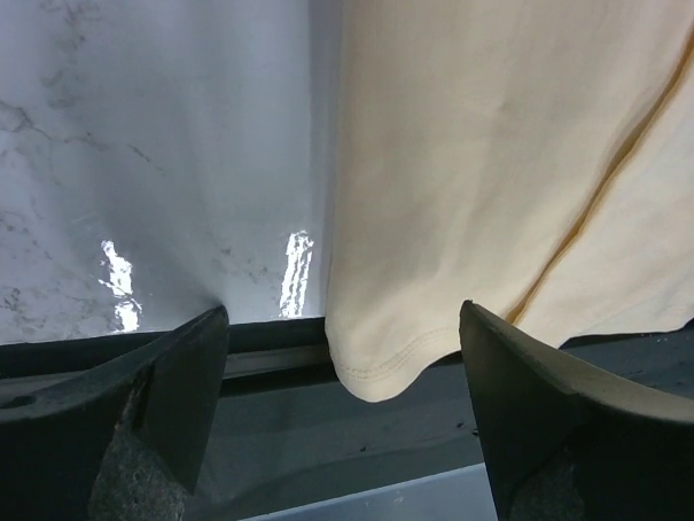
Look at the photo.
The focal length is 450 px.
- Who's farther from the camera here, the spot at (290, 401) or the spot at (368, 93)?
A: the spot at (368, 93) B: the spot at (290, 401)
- B
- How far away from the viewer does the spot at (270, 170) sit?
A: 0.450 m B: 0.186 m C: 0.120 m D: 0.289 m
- C
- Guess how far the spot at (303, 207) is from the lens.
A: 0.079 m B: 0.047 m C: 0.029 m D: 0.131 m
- D
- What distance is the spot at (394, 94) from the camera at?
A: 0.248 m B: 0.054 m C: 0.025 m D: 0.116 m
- D
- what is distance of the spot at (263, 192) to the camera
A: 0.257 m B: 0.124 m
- B
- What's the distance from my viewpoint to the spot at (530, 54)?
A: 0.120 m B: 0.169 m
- A
